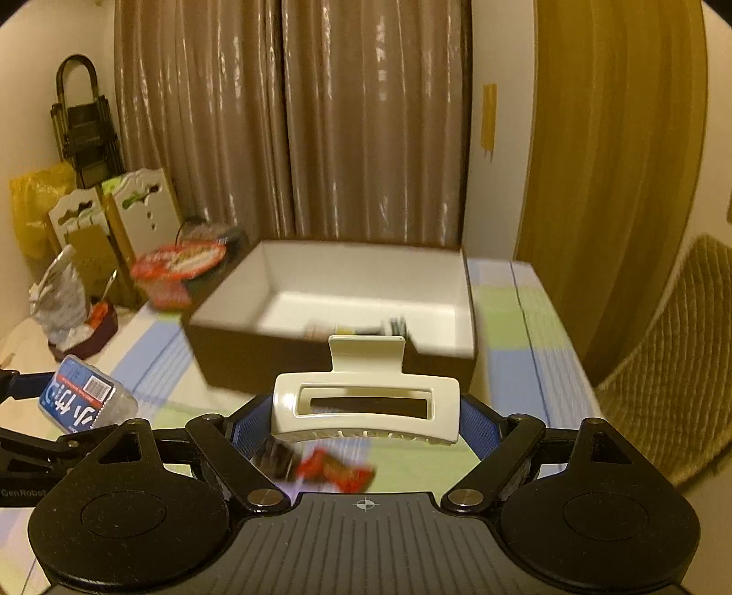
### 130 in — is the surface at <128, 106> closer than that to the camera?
Yes

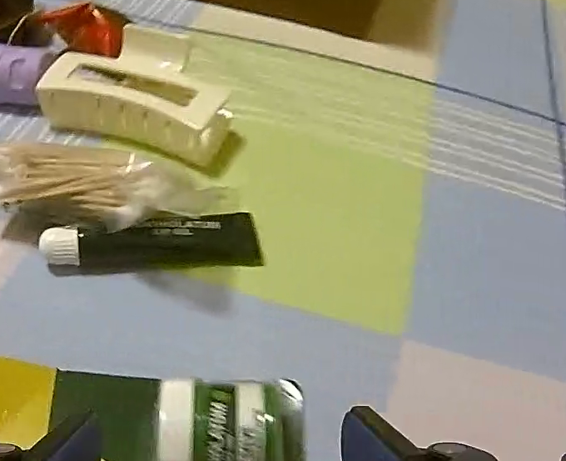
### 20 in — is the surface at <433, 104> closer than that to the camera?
Yes

